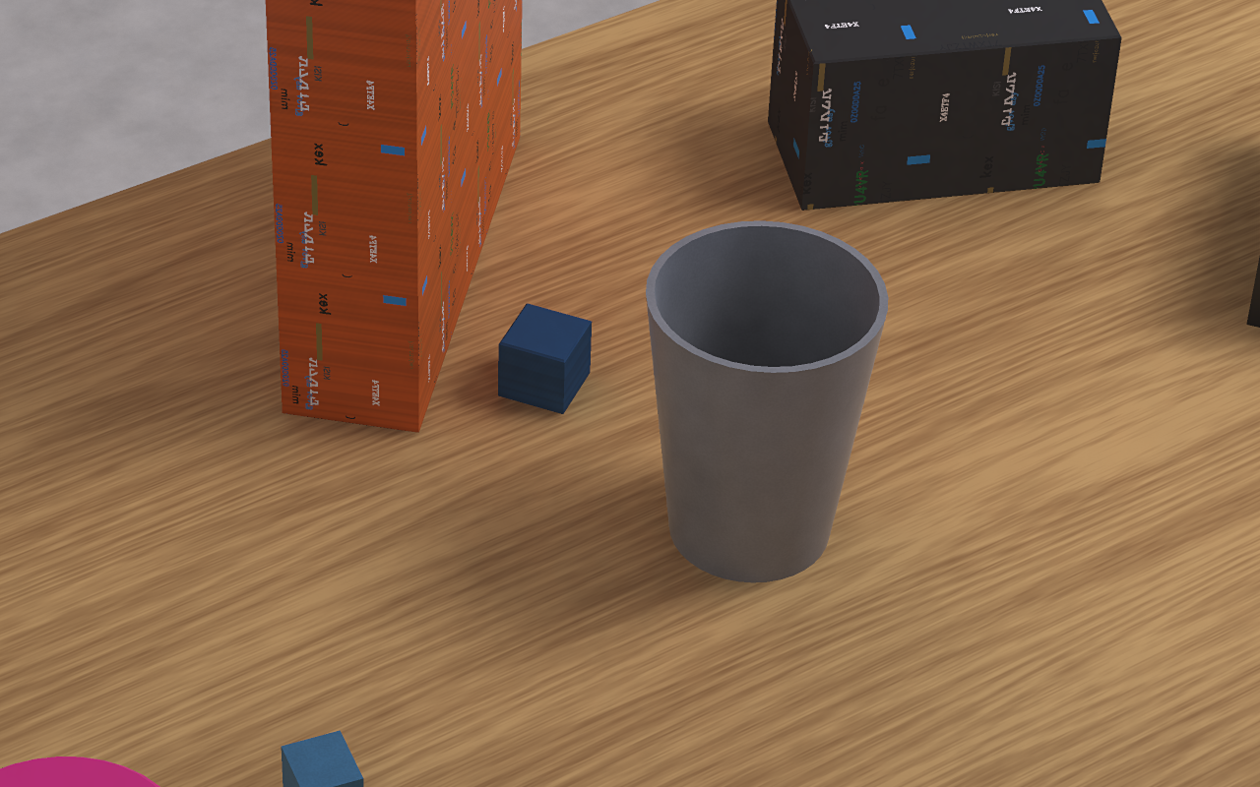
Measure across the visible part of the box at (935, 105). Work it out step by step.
Real size ≈ 14.0 cm
Edge pixels: (769, 105), (1110, 105)
Size in the image = 1110 - 769 = 341 px
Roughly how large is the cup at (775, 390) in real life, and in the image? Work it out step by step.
Real size ≈ 12.7 cm
Edge pixels: (759, 221), (794, 574)
Size in the image = sqrt((794 - 759)^2 + (574 - 221)^2) = 355 px
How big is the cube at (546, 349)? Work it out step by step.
Real size ≈ 3.6 cm
Edge pixels: (531, 405), (557, 312)
Size in the image = sqrt((557 - 531)^2 + (405 - 312)^2) = 97 px
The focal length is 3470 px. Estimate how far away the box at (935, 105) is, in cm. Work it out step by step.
Depth = focal length * real size / size in the image = 3470 * 14.0 / 341 = 142.5 cm
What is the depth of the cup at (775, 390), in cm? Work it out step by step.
Depth = focal length * real size / size in the image = 3470 * 12.7 / 355 = 124.1 cm
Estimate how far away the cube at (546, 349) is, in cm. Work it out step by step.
Depth = focal length * real size / size in the image = 3470 * 3.6 / 97 = 128.8 cm
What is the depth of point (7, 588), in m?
1.23
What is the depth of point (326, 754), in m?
1.13
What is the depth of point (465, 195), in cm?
132.6
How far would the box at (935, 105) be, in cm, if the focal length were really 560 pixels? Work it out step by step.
Depth = focal length * real size / size in the image = 560 * 14.0 / 341 = 23.0 cm
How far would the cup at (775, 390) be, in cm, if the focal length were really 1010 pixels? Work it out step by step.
Depth = focal length * real size / size in the image = 1010 * 12.7 / 355 = 36.1 cm
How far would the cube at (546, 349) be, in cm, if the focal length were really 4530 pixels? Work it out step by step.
Depth = focal length * real size / size in the image = 4530 * 3.6 / 97 = 168.1 cm
